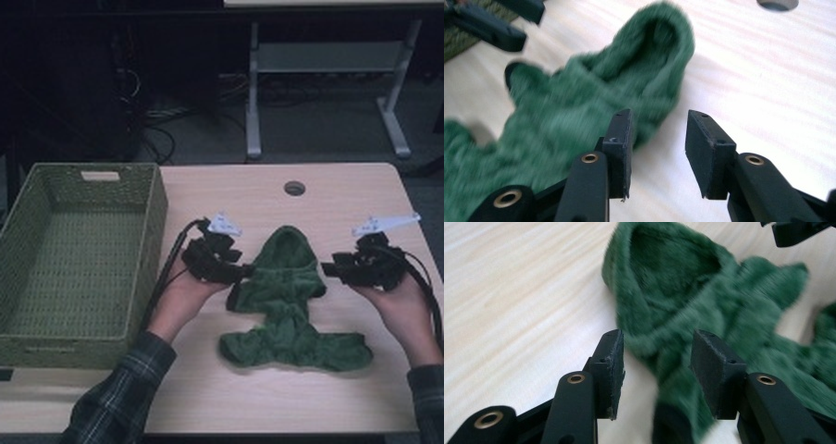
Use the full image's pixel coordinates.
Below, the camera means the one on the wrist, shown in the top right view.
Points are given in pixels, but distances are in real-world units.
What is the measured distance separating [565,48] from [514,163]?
0.163 metres

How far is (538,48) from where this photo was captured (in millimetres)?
271

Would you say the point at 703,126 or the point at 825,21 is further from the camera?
the point at 825,21

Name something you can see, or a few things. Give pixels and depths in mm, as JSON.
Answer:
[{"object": "garment", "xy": [596, 93], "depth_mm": 145}]

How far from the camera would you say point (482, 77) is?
0.257 meters

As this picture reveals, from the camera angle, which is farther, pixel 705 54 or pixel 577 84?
pixel 705 54

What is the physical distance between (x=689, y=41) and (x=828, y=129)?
14.4cm

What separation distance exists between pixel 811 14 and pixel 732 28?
0.095m

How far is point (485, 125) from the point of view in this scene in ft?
0.717

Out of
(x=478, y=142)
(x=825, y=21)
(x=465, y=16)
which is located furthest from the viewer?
(x=825, y=21)

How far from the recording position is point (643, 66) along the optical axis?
0.203 metres

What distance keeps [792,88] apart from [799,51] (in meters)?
0.053

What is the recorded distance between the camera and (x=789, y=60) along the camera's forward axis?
0.214 m

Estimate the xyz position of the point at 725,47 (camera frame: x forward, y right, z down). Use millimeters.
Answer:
(233, 100, -74)

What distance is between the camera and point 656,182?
0.553ft

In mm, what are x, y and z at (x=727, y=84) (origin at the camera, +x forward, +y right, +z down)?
(208, 92, -28)

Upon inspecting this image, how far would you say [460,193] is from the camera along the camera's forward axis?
15.5 centimetres

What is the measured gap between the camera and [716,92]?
20.5 centimetres
